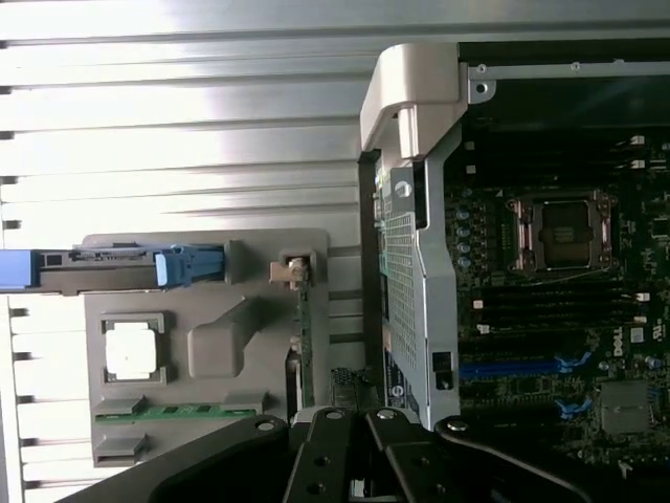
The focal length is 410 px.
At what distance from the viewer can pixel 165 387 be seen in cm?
37.2

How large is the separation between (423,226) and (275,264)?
9.1cm

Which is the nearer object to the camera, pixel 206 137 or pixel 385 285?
pixel 385 285

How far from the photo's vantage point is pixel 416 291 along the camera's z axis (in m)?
0.23

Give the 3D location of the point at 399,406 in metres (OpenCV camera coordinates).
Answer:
(0.058, 0.133, 0.367)

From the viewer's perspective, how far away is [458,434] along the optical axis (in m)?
0.10

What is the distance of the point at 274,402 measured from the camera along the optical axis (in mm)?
376

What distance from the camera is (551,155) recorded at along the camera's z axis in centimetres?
36.1

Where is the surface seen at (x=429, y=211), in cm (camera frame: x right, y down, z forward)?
(5.2, -2.5, 22.6)

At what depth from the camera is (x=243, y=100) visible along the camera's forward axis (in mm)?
373

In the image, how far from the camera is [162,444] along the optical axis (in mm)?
373

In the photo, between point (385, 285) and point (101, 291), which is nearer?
point (101, 291)

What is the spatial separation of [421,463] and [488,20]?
0.40 meters

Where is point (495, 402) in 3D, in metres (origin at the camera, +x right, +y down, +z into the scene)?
(0.145, 0.132, 0.369)

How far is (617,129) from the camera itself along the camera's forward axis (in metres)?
0.36

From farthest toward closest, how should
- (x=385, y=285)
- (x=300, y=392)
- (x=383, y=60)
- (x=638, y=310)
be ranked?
1. (x=638, y=310)
2. (x=385, y=285)
3. (x=300, y=392)
4. (x=383, y=60)

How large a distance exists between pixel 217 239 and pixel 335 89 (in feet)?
0.57

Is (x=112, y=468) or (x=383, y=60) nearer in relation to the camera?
(x=383, y=60)

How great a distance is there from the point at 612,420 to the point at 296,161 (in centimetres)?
36.8

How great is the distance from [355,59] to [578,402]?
1.218ft

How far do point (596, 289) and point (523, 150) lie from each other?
14.0 centimetres

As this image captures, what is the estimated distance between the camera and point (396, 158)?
0.31m

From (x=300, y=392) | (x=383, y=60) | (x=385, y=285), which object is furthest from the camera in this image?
(x=385, y=285)
